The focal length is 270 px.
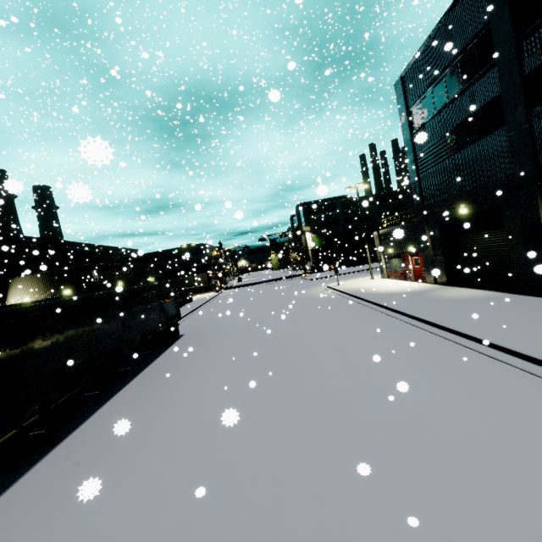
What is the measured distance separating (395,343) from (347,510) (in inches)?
289

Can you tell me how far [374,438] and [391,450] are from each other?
1.48 feet

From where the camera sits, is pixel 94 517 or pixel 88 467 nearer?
pixel 94 517

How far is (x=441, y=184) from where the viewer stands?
17.2m

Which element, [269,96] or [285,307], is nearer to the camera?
[269,96]

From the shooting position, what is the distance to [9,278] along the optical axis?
937 inches

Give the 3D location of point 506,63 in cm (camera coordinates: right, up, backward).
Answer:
(1010, 890, -1160)

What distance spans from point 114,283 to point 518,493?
30.9m

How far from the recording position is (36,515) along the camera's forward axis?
16.8 ft

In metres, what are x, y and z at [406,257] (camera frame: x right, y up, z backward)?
(11.50, 1.19, -23.08)

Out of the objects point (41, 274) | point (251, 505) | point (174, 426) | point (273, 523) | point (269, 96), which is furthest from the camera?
point (41, 274)

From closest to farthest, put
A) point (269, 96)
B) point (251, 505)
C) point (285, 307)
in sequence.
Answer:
1. point (269, 96)
2. point (251, 505)
3. point (285, 307)

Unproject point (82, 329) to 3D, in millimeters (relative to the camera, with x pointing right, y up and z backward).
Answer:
(-6470, -1992, -9305)

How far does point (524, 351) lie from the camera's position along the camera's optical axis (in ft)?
24.2

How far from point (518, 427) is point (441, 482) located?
86.1 inches

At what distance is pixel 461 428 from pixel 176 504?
18.2ft

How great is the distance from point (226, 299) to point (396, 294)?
24.8 metres

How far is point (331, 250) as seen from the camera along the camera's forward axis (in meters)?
57.3

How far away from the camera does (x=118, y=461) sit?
6285 mm

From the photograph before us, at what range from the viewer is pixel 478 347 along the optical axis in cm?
857

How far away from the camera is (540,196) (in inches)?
445

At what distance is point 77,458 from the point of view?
6691mm

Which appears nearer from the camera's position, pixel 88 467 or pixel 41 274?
pixel 88 467
